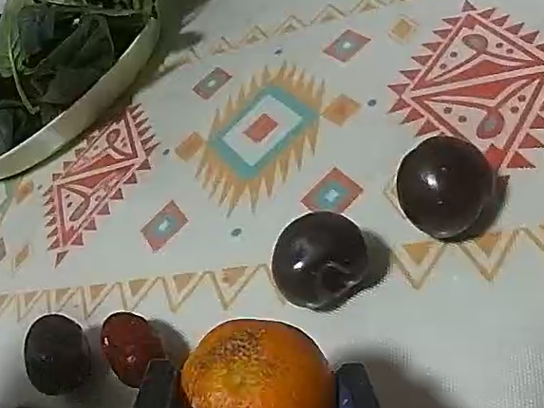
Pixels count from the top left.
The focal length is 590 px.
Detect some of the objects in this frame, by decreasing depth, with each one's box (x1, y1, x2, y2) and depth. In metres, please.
- dark round fruit: [24, 314, 91, 396]; 0.186 m
- dark round fruit: [101, 312, 166, 388]; 0.178 m
- dark round fruit: [271, 212, 369, 309]; 0.159 m
- dark round fruit: [396, 135, 496, 240]; 0.152 m

